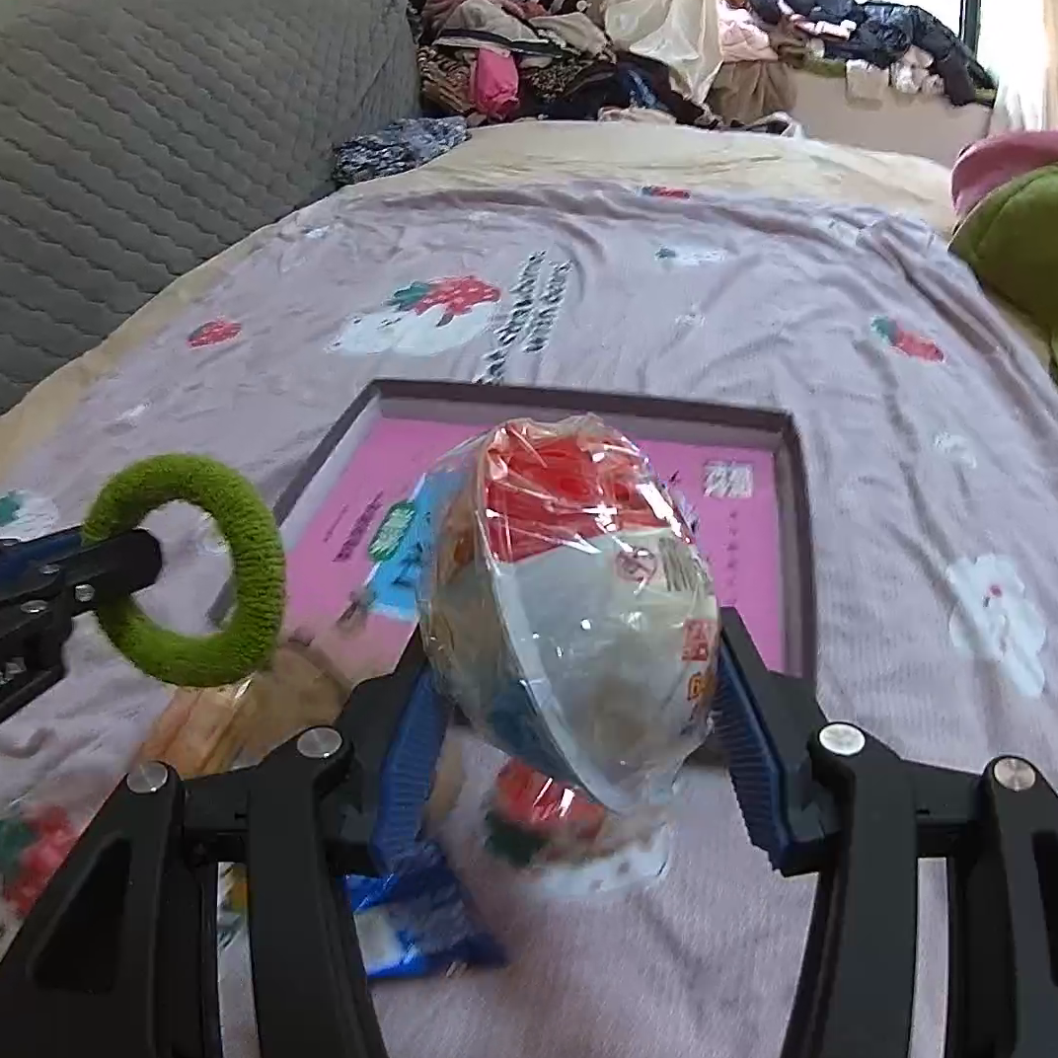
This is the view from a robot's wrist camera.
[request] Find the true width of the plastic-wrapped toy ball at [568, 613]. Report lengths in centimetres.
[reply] I'd say 4.8 cm.
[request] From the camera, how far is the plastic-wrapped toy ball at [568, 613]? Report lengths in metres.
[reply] Close to 0.082 m.
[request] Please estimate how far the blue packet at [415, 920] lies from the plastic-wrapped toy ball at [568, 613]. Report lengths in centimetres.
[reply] They're about 17.1 cm apart.
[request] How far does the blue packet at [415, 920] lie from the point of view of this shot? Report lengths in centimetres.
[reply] It's roughly 16.4 cm from the lens.
